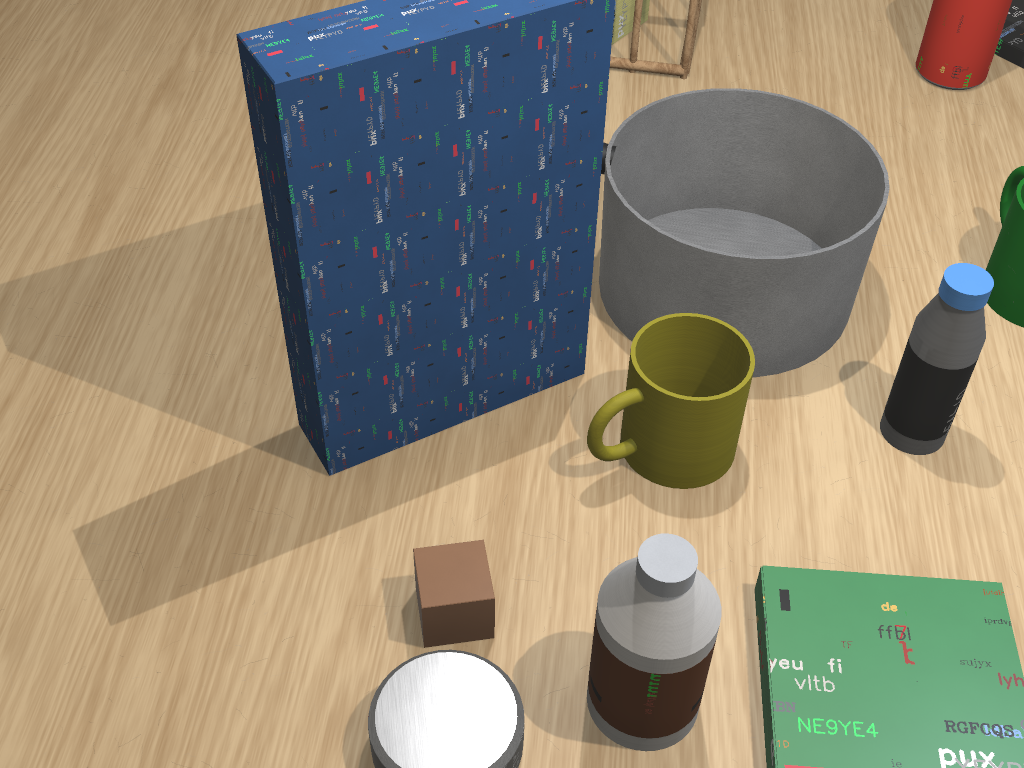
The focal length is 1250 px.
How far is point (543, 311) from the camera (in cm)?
83.6
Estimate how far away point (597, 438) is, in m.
0.796
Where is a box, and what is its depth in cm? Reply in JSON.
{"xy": [428, 206], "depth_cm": 72.2}
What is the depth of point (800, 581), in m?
0.753
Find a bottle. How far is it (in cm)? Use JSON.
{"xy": [652, 645], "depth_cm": 63.2}
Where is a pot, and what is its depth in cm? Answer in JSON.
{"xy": [743, 204], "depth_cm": 102.8}
